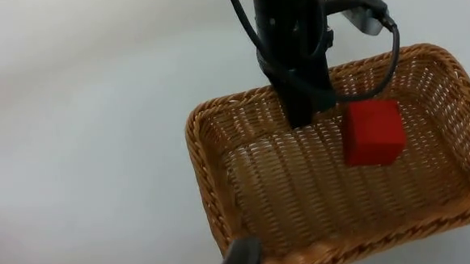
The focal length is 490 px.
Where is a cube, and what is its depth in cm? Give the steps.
Location: (371, 132)
Opposite edges: (373, 99), (375, 165)
Size in the image = sqrt((375 - 373)**2 + (165 - 99)**2) = 66 px
Actual size ~ 6.7 cm
Distance = focal length * actual size / size in the image = 490 * 6.7 / 66 = 49.7 cm
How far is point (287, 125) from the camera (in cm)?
52.4
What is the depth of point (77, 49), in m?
0.57
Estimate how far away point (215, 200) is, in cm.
43.2
